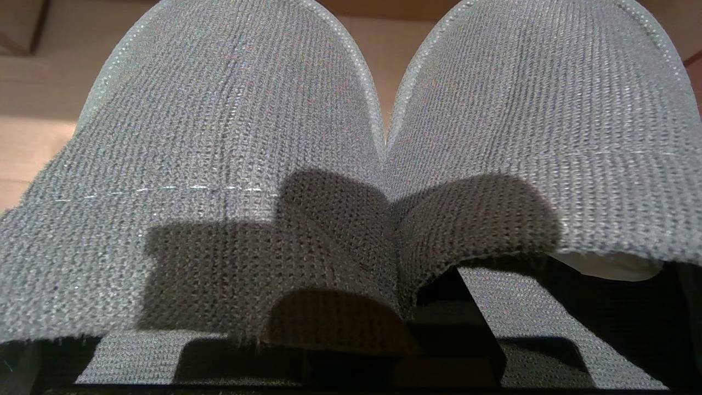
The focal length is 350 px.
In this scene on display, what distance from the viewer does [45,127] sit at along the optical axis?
0.652 metres

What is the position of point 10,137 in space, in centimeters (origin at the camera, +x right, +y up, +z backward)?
(-63.4, 11.1, -64.8)

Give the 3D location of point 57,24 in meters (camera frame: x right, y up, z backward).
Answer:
(-0.581, 0.341, -0.689)

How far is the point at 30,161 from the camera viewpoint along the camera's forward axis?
0.639 metres

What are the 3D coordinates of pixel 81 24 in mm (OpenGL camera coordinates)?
(-534, 341, -689)

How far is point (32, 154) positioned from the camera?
0.642 meters

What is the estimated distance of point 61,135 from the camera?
2.130ft

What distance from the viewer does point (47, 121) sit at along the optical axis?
0.654m

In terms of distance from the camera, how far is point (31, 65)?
67.3 centimetres

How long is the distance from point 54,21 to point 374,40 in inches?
24.84

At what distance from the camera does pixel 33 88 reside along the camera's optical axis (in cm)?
66.5

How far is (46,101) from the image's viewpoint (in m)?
0.661

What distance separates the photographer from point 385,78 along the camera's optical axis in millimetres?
672

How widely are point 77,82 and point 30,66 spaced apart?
9.9 cm
